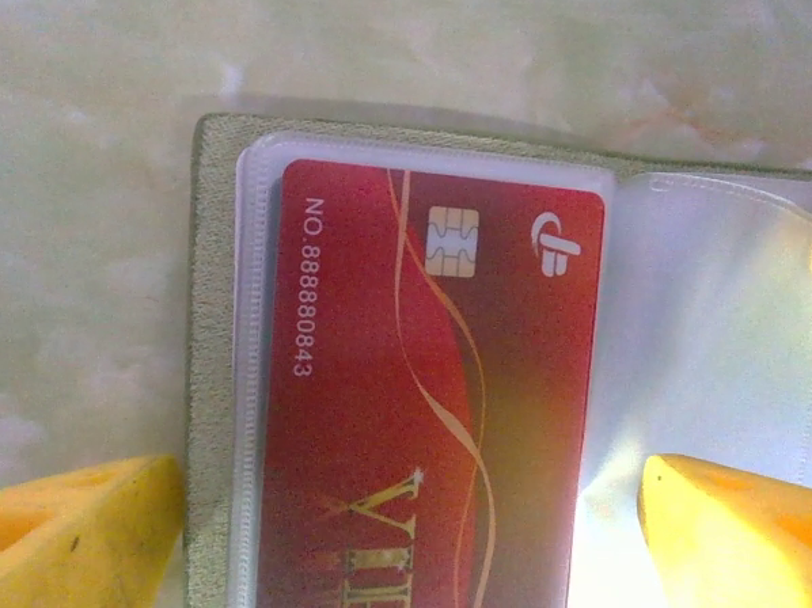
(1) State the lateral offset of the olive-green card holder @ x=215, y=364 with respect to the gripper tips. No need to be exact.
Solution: 3 cm left.
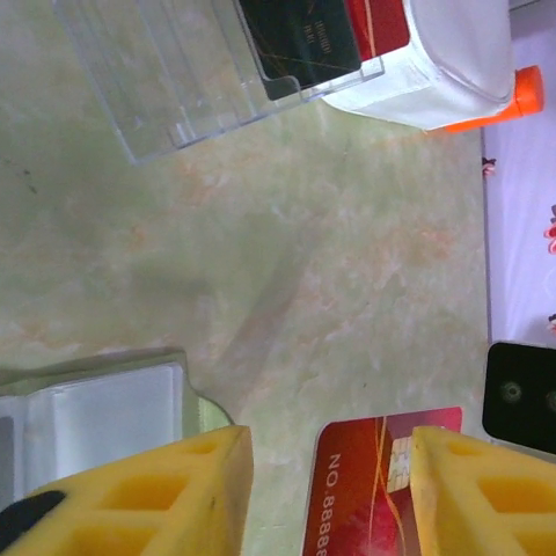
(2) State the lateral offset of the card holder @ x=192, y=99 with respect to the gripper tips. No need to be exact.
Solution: 8 cm left.
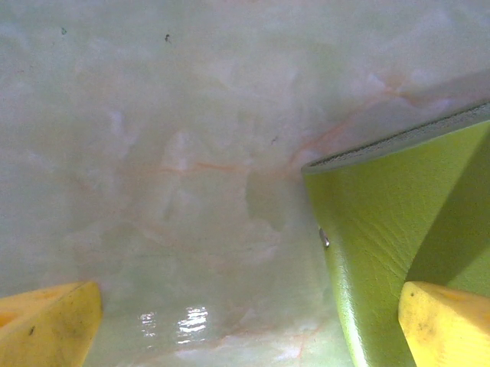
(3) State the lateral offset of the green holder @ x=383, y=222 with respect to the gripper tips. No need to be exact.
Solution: 4 cm right.
